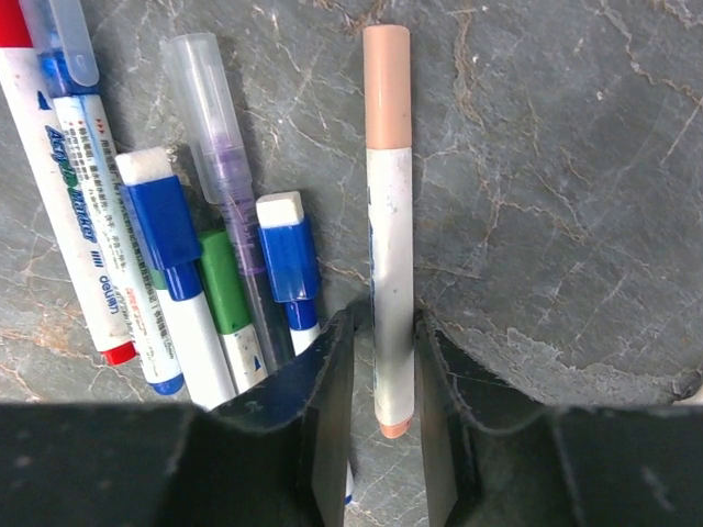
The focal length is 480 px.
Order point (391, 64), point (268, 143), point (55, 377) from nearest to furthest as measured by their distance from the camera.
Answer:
point (391, 64)
point (268, 143)
point (55, 377)

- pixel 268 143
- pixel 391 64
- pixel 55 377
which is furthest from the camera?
pixel 55 377

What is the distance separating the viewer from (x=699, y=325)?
143 millimetres

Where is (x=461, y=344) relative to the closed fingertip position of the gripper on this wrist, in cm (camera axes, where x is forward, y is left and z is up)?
(0.3, -2.5, -0.9)

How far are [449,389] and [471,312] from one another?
0.069 meters

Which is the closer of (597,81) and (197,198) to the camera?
(597,81)

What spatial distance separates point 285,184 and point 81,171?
0.178 feet

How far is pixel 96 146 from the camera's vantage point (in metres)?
0.133

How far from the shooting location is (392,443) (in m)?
0.167

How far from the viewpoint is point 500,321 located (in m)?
0.149

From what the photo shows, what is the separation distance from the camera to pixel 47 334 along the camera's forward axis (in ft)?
0.544

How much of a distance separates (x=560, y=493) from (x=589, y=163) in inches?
4.67

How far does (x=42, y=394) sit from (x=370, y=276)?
0.410ft

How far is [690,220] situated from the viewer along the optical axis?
0.133 metres

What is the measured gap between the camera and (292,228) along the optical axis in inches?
5.17

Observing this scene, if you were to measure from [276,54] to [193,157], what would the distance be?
0.121 ft

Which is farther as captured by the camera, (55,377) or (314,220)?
(55,377)

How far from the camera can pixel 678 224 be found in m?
0.134

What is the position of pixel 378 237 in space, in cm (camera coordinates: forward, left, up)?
(13.3, -0.8, 0.7)

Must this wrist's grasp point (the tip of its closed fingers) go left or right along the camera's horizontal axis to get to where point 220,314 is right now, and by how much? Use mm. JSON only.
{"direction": "left", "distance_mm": 49}

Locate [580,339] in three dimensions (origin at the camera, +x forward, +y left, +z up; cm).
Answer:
(14.8, -7.5, -2.5)

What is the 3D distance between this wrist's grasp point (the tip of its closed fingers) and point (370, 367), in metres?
0.020

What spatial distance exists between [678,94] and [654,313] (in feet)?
0.216

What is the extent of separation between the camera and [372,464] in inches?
6.74

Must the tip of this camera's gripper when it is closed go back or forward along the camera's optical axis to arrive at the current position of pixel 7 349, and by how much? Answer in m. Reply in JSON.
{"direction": "forward", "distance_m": 0.020}

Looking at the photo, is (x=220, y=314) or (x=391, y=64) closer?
(x=391, y=64)

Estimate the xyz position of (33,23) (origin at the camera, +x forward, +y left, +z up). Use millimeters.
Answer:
(128, 81, 61)
